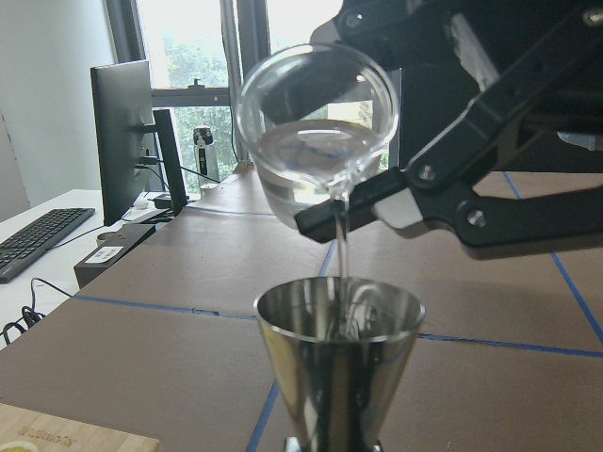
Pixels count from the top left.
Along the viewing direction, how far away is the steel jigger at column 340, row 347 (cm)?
Somewhere near 10.9 centimeters.
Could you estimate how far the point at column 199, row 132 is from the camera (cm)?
135.6 centimeters.
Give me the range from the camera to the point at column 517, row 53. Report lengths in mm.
Approximately 130 millimeters.
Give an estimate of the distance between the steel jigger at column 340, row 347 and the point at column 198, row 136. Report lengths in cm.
Approximately 133.0 centimeters.
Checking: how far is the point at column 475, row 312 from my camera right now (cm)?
Somewhere near 64.1 centimeters.
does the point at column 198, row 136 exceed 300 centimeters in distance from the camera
No.
